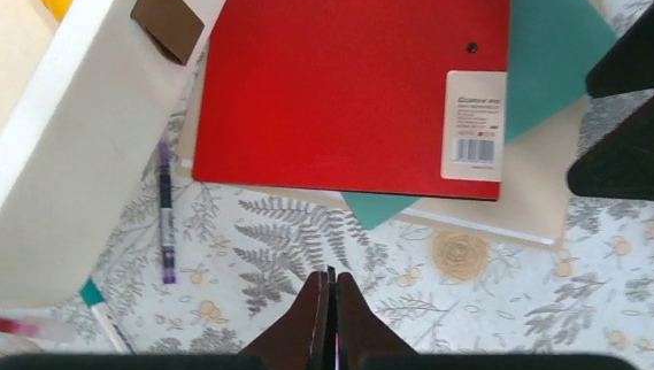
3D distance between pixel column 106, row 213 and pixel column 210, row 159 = 17.0 cm
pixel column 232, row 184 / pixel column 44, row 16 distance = 17.2 cm
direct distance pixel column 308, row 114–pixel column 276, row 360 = 31.4 cm
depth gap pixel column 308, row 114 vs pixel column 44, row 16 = 12.8 cm
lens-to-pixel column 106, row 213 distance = 22.7 cm
